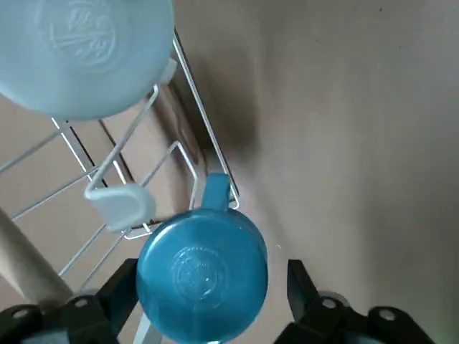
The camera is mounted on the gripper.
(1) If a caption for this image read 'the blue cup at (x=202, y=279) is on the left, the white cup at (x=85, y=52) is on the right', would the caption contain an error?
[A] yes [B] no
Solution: [A]
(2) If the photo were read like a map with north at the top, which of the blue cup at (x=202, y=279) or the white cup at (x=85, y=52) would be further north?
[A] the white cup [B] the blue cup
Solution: [A]
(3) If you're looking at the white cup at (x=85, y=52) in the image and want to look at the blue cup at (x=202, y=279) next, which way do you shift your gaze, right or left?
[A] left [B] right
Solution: [B]
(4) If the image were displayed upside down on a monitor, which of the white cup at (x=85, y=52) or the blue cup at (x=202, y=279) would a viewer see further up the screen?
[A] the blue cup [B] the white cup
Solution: [A]
